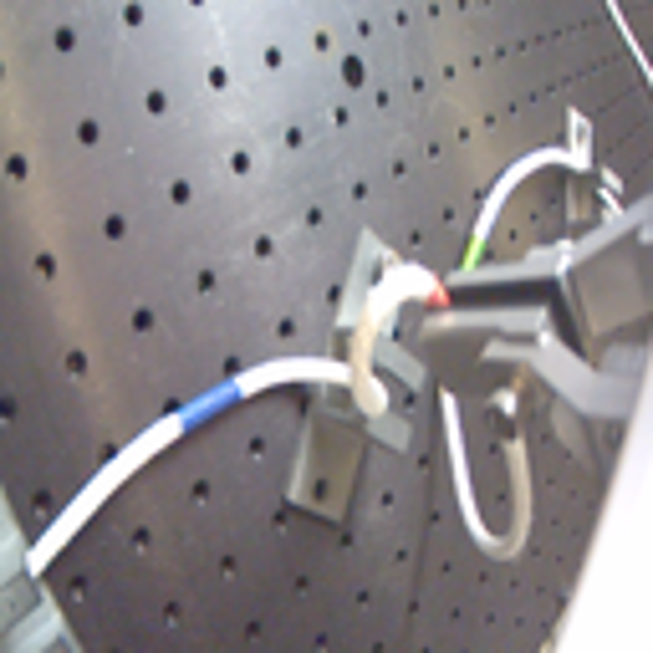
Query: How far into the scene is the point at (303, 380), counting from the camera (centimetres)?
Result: 20.3 centimetres
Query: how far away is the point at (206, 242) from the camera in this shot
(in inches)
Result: 7.0 inches
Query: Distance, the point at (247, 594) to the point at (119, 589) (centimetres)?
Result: 5.0 centimetres
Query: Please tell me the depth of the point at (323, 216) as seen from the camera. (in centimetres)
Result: 20.8 centimetres
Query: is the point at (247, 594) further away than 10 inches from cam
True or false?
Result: False
